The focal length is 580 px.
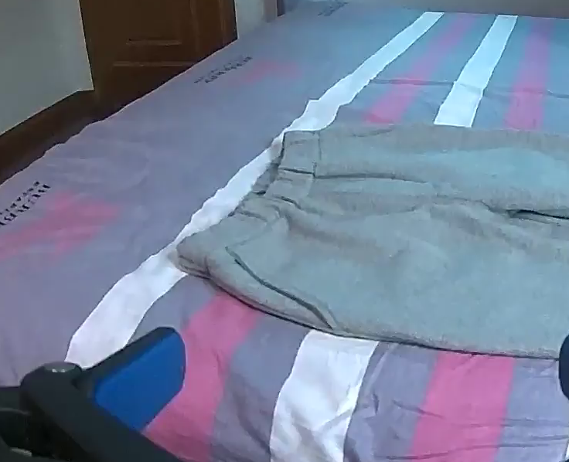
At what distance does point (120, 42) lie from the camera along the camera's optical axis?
2.46 metres

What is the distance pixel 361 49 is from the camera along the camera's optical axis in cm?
115.8

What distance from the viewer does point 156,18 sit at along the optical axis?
2.32 metres

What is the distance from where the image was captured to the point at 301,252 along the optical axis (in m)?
0.54

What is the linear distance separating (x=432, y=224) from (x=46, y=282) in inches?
15.34

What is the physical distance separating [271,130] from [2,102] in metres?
1.93

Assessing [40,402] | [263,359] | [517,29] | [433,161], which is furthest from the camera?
[517,29]

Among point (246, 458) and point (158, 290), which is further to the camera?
point (158, 290)

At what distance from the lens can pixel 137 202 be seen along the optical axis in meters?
0.67

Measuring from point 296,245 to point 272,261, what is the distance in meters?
0.03

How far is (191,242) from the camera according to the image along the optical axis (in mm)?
552

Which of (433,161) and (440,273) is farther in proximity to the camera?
(433,161)

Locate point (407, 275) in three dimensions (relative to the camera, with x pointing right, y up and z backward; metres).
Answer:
(0.106, -0.039, -0.490)

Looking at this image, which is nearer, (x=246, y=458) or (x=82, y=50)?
(x=246, y=458)

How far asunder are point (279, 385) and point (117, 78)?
2.43 metres

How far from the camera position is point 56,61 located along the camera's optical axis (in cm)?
245.8

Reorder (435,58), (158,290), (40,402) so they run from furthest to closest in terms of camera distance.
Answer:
(435,58) > (158,290) > (40,402)

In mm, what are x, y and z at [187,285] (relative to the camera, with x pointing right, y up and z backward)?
(-90, -50, -525)

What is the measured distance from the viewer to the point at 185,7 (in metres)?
2.24

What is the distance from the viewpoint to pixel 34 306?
0.52 metres

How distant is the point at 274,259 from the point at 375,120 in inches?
14.50

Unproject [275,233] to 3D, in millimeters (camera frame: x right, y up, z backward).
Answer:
(-9, -3, -570)

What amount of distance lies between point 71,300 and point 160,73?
2.10 meters
